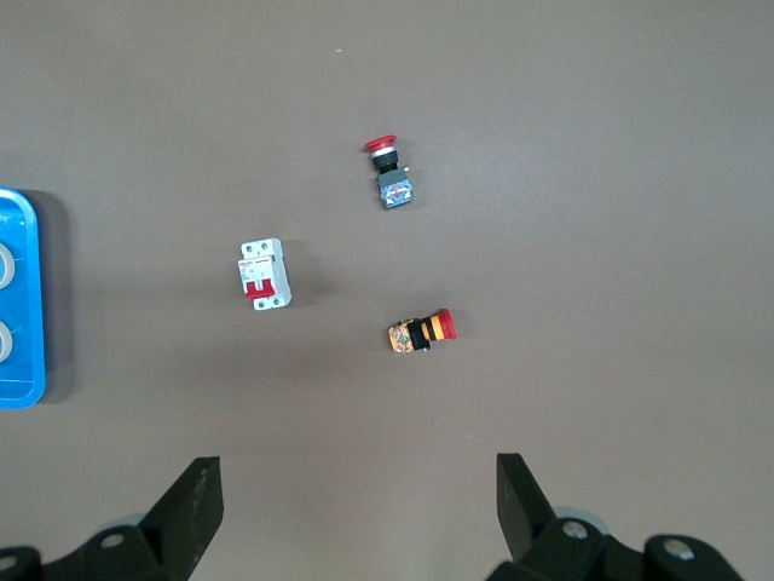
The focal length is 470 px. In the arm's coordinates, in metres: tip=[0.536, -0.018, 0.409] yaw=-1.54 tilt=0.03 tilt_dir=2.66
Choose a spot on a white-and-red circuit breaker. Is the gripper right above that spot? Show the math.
White-and-red circuit breaker: at (261, 266)
Spot straight below the gripper: (382, 294)
Gap right in the picture ≈ -0.128 m
Gap up in the picture ≈ 0.041 m
Picture right, in the arm's axes = (cos(yaw), sin(yaw)) = (cos(-1.54), sin(-1.54)) = (0.031, -1.000)
Picture up, in the arm's axes = (-sin(yaw), cos(yaw)) = (1.000, 0.031)
Move = gap right × picture right + gap up × picture up = -0.128 × (0.031, -1.000) + 0.041 × (1.000, 0.031) = (0.037, 0.129) m
Target = tip + move = (0.536, -0.018) + (0.037, 0.129) = (0.573, 0.111) m
Length of the move = √(0.037² + 0.129²) = 0.134 m
Lined up (within 0.02 m)? 0.134 ≥ 0.02, so no
